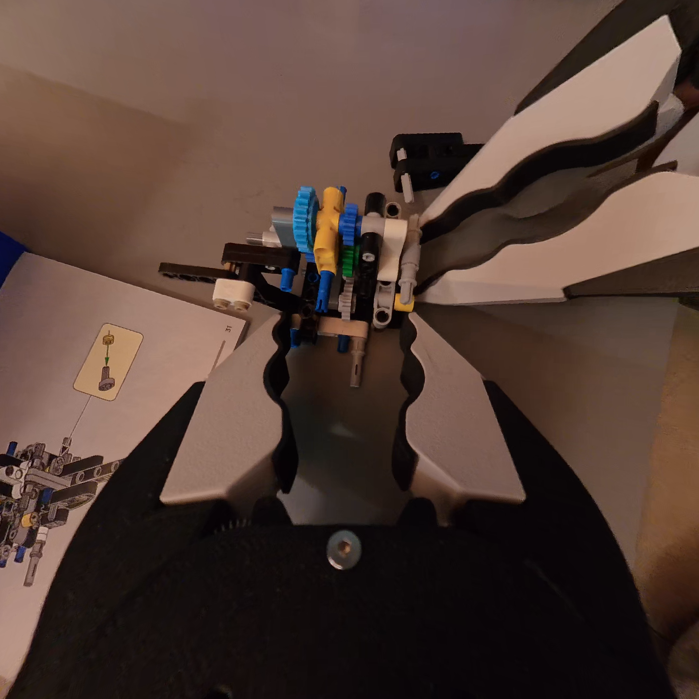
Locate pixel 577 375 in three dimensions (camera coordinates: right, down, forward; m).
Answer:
(0.114, 0.013, 0.146)

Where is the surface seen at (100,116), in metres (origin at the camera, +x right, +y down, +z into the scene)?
(-0.153, -0.143, 0.179)

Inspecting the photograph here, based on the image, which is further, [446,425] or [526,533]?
[446,425]

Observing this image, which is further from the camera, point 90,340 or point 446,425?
point 90,340

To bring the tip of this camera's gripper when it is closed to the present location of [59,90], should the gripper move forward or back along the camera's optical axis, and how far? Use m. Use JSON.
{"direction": "forward", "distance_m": 0.031}

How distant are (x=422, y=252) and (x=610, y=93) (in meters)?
0.085

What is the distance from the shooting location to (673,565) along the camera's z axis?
0.130 meters

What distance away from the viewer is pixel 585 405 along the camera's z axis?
144 mm

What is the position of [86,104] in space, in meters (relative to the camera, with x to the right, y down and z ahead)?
(-0.163, -0.151, 0.181)

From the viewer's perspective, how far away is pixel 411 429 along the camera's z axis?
0.077 metres

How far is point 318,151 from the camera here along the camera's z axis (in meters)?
0.174

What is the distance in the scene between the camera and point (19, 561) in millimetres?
128

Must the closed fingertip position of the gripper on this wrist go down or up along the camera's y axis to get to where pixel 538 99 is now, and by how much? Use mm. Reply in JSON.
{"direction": "up", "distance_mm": 76}

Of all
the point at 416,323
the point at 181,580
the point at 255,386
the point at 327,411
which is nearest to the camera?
the point at 181,580

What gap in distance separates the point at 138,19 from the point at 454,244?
258mm

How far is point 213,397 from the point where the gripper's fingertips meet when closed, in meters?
0.082

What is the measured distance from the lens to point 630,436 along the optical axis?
5.52 inches

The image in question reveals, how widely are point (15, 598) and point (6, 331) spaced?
0.401 feet

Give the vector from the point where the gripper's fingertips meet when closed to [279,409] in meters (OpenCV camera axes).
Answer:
(-0.020, 0.031, -0.070)

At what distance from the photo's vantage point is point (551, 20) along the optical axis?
19.3 centimetres

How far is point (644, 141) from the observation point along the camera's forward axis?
0.097 meters

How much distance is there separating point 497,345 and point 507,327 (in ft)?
0.037

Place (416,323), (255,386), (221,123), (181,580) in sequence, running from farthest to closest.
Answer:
(221,123), (416,323), (255,386), (181,580)

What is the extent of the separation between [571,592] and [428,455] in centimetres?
3.2

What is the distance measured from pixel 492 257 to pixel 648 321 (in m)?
0.106

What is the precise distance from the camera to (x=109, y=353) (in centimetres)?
14.7

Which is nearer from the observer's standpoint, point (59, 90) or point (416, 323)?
point (416, 323)
